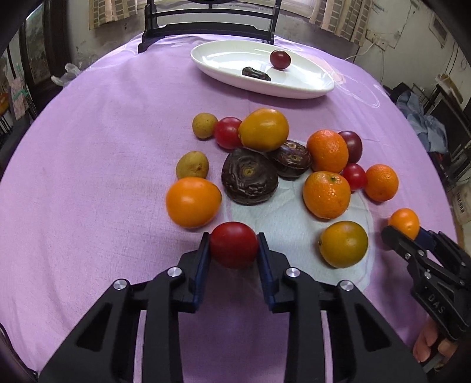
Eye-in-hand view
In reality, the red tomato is 29 millimetres wide.
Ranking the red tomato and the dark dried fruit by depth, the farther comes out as the dark dried fruit.
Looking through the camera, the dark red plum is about 259 millimetres away.
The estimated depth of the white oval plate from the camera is 185 millimetres.
